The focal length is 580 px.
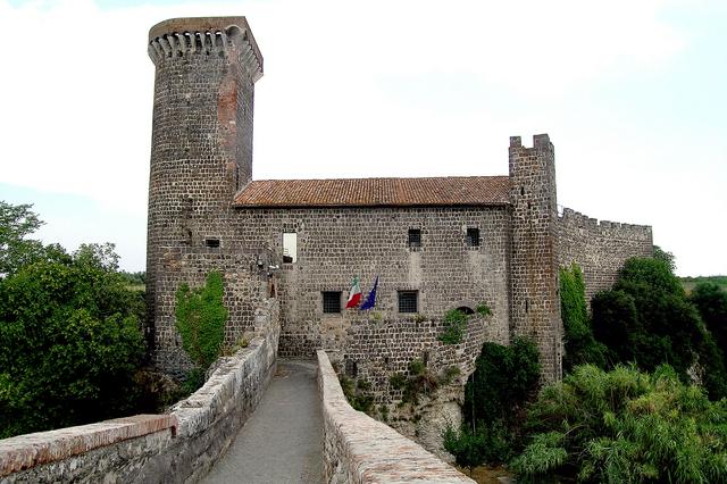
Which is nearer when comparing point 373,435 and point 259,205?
point 373,435

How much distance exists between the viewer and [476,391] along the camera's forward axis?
2142cm

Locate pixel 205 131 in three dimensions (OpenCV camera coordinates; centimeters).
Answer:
(-657, -459, 2420)

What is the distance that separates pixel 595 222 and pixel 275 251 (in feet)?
57.0

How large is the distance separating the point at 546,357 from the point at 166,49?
20.2m

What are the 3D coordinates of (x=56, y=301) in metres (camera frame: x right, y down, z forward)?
(-10.02, 1.94, 19.03)

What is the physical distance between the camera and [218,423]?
984cm

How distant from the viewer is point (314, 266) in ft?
78.7

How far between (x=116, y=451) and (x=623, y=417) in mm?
15261

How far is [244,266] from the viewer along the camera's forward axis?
19.6 metres

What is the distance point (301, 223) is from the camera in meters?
24.2

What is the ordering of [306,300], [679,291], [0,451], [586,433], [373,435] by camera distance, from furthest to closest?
[679,291] > [306,300] > [586,433] > [373,435] > [0,451]

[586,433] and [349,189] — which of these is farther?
[349,189]

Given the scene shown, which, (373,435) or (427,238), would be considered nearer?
(373,435)

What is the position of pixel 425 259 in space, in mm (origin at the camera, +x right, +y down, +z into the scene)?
(2552, 726, 24062)

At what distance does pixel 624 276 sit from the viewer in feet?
103

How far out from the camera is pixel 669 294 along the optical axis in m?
30.0

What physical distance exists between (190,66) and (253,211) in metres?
6.67

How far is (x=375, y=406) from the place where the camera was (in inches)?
742

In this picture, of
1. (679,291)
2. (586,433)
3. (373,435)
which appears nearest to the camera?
(373,435)

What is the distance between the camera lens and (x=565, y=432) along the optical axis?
1800cm

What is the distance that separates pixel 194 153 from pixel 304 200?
195 inches

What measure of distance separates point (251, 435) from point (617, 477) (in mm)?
9895
